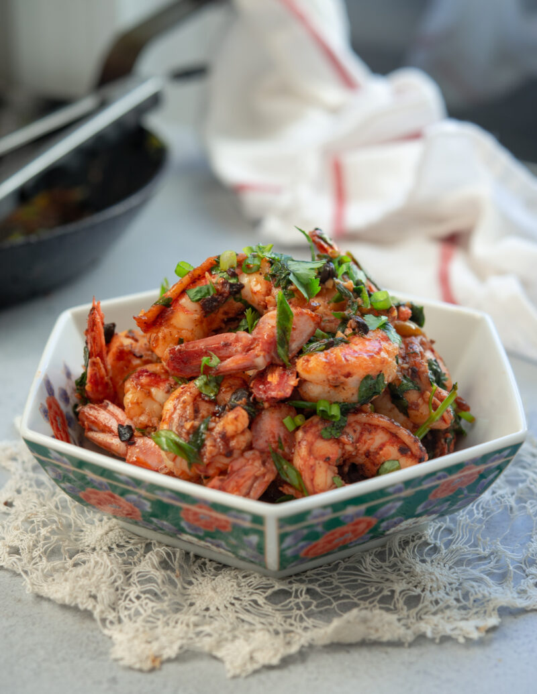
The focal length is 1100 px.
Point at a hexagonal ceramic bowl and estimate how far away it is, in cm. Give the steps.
Position in the image: (296, 517)
Edges: (42, 466), (515, 452)
Size in pixels = sqrt((515 - 42)^2 + (466 - 452)^2) = 473 px
Physical size ≈ 16.1 cm
Depth = focal length * physical size / size in pixels = 1100 * 16.1 / 473 = 37.4 cm
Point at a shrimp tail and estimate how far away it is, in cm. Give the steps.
Position in the image: (97, 357)
Edges: (93, 298), (99, 401)
Size in pixels = sqrt((99 - 93)^2 + (401 - 298)^2) = 103 px
Physical size ≈ 4.0 cm
Depth = focal length * physical size / size in pixels = 1100 * 4.0 / 103 = 42.7 cm
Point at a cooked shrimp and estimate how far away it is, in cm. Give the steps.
Position in the image: (242, 347)
Edges: (166, 366), (317, 324)
Size in pixels = sqrt((317 - 166)^2 + (366 - 324)^2) = 157 px
Physical size ≈ 5.5 cm
Depth = focal length * physical size / size in pixels = 1100 * 5.5 / 157 = 38.5 cm
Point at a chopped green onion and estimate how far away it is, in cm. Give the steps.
Position in the image: (282, 328)
Edges: (281, 292), (286, 365)
Size in pixels = sqrt((286 - 281)^2 + (365 - 292)^2) = 73 px
Physical size ≈ 2.6 cm
Depth = focal length * physical size / size in pixels = 1100 * 2.6 / 73 = 39.2 cm
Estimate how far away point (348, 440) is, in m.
0.38
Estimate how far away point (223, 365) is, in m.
0.38
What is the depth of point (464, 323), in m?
0.46
